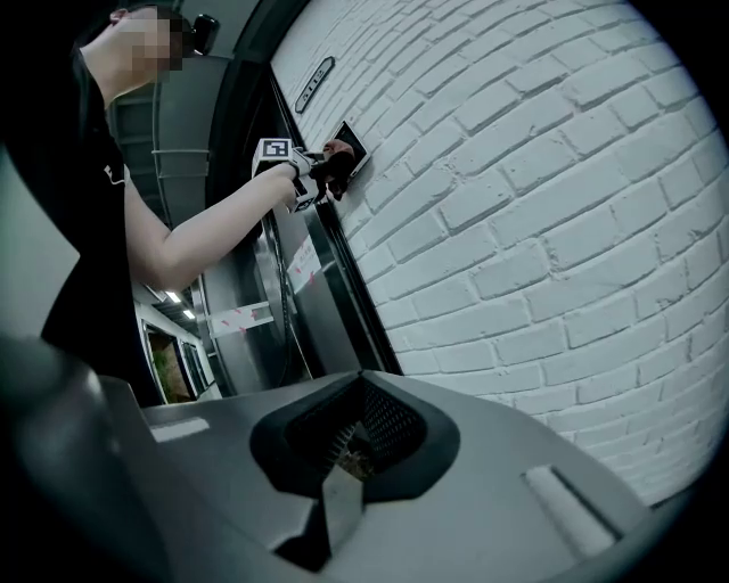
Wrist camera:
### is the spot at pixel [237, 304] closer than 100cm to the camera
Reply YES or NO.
NO

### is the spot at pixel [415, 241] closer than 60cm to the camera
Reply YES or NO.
YES

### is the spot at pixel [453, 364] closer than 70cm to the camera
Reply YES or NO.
YES

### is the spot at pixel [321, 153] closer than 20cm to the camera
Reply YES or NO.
NO

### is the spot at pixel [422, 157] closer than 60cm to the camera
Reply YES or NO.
YES

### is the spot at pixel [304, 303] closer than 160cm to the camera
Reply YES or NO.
YES

